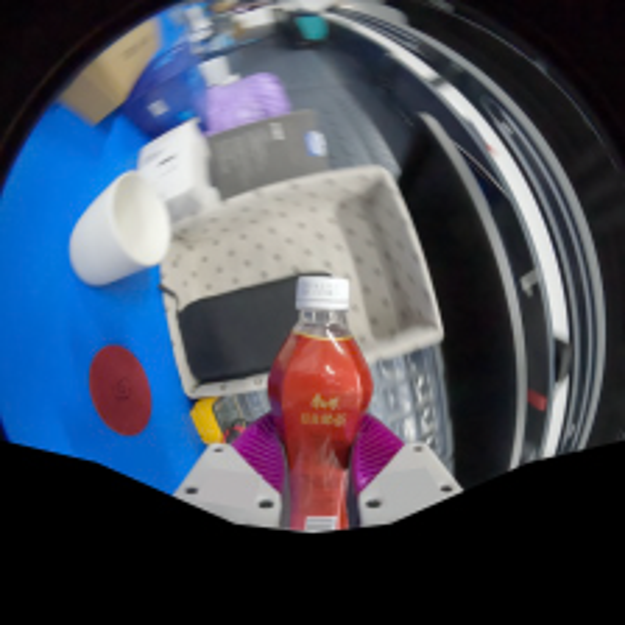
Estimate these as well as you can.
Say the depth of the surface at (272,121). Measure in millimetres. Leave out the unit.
315
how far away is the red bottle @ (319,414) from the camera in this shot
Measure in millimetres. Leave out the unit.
96
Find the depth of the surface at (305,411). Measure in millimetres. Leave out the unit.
96
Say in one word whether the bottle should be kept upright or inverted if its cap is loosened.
Upright
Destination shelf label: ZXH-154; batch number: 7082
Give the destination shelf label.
ZXH-154
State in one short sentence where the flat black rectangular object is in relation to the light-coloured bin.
The flat black object is in the light-coloured bin.
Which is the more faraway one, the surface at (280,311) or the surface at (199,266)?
surface at (199,266)
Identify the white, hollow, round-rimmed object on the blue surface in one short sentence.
It is a white cup.
